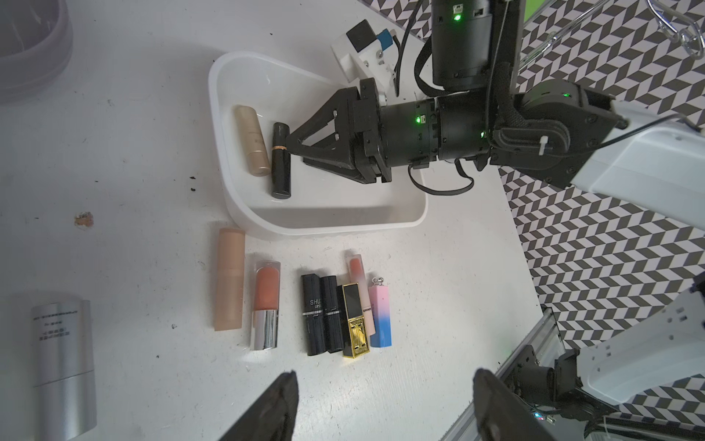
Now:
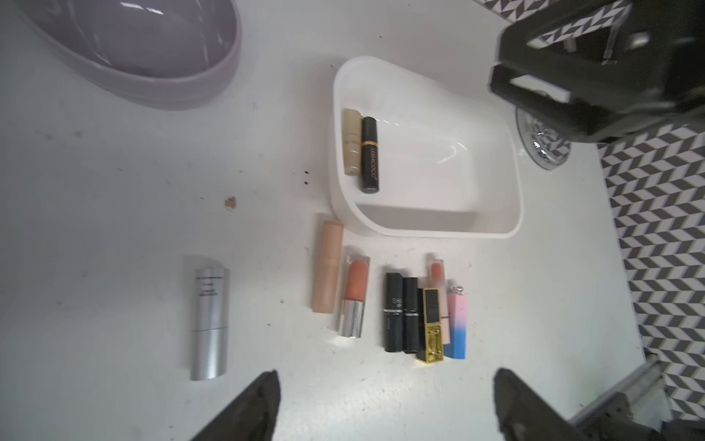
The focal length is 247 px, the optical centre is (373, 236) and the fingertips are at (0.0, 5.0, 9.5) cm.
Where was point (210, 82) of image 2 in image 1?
[29, 68]
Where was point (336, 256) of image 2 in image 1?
[239, 266]
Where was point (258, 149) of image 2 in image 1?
[121, 154]
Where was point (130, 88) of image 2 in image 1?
out of view
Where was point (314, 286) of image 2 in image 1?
[215, 303]
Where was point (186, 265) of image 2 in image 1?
[19, 304]
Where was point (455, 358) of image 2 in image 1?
[383, 347]
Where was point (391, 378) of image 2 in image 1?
[319, 382]
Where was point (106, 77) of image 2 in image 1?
out of view
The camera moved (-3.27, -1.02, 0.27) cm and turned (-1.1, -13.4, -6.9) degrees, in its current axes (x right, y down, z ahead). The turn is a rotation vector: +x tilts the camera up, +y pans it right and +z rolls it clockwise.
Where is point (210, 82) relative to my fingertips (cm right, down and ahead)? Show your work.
Match in image 1: (29, 68)
Lens distortion: small
With the camera's turn undone = (29, 68) rotated by (1.1, 13.4, 6.9) degrees = (172, 71)
Shift in x = 172 - 210 = -38 px
Pixels from centre = 172 - 373 = -201 px
Depth = (focal length * move right - pixels from centre * move ahead) / shift = (247 * (-3.27) - (-201) * 0.27) / (-38) = (-807.69 - (-54.27)) / (-38) = -753.42 / (-38) = 19.8 cm
Right of the camera ~ -13.2 cm
Down from the camera ~ -11.7 cm
Offset = (right, down, depth) - fingertips = (-13.2, -11.7, 19.8) - (0.0, 5.0, 9.5) = (-13.2, -16.7, 10.3) cm
Would the fingertips close on that exact spot? no
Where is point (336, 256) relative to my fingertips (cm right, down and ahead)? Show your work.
Match in image 1: (239, 266)
Lens distortion: small
With the camera's turn undone = (239, 266) rotated by (1.1, 13.4, 6.9) degrees = (304, 247)
Shift in x = 304 - 336 = -32 px
Pixels from centre = 304 - 373 = -69 px
Depth = (focal length * move right - pixels from centre * move ahead) / shift = (247 * (-3.27) - (-69) * 0.27) / (-32) = (-807.69 - (-18.63)) / (-32) = -789.06 / (-32) = 24.7 cm
Right of the camera ~ -3.8 cm
Down from the camera ~ 1.8 cm
Offset = (right, down, depth) - fingertips = (-3.8, 1.8, 24.7) - (0.0, 5.0, 9.5) = (-3.8, -3.2, 15.2) cm
Would the fingertips close on that exact spot? no
